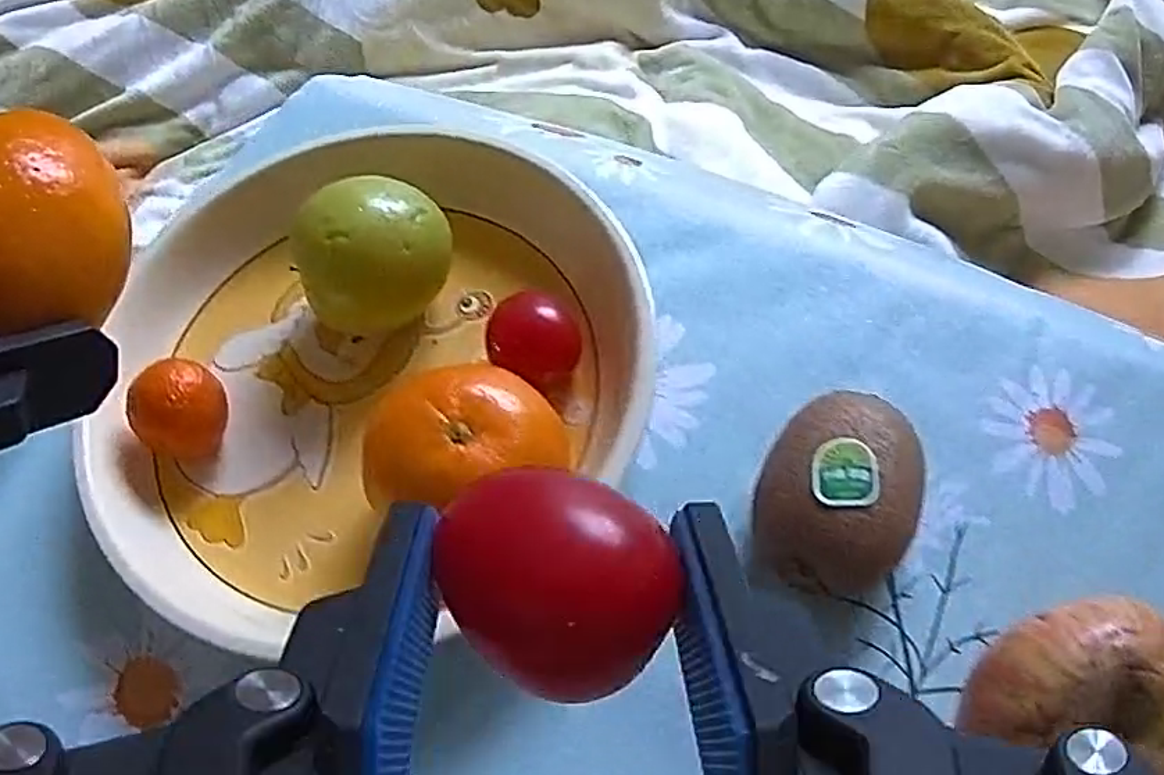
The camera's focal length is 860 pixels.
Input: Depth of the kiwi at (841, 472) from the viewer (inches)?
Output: 8.8 in.
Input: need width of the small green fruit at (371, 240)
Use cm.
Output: 5.2 cm.
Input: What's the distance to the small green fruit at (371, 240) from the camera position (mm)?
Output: 267 mm.
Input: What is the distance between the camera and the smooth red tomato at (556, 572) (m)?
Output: 0.102 m.
